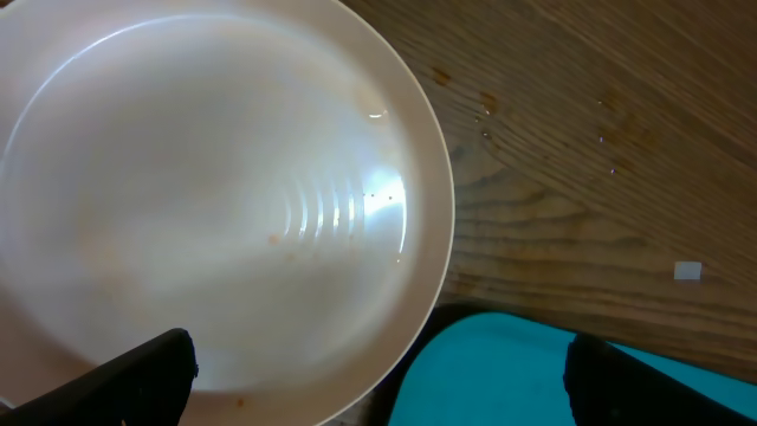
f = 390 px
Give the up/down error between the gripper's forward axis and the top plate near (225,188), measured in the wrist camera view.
Up by 8 mm.
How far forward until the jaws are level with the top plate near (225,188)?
86 mm.
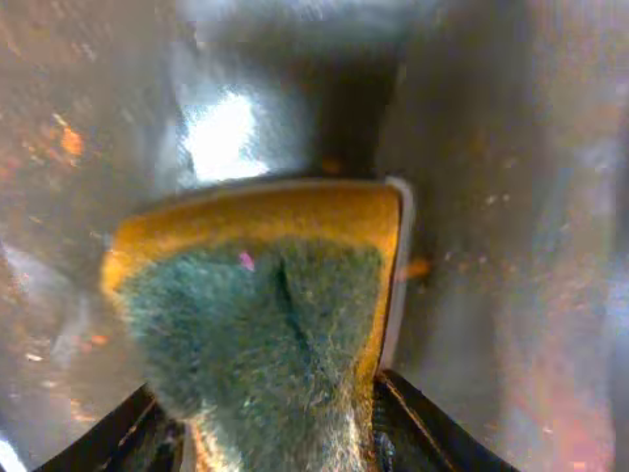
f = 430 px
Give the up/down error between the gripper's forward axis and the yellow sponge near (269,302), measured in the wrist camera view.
Up by 30 mm.
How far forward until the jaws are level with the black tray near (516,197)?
10 mm.
